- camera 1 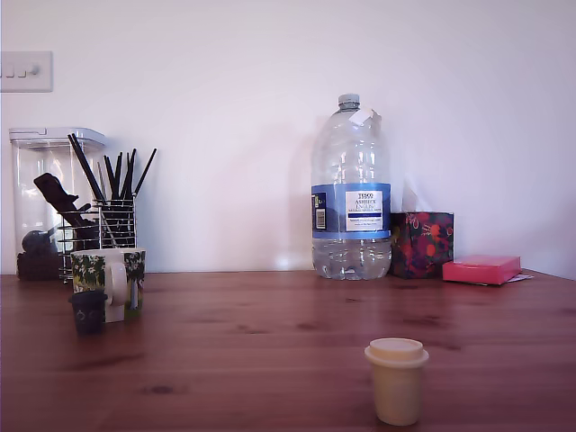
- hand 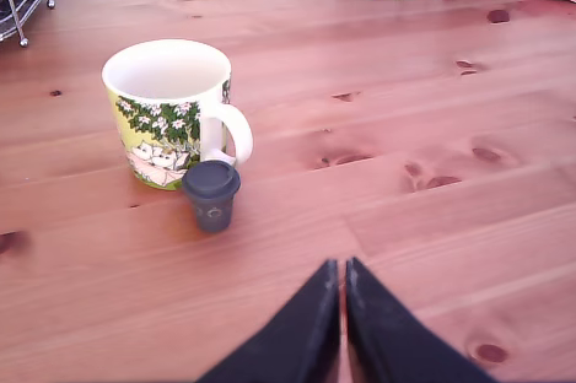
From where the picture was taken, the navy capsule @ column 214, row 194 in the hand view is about 31.1 cm away.
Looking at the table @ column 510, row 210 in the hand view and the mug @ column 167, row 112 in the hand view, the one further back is the table.
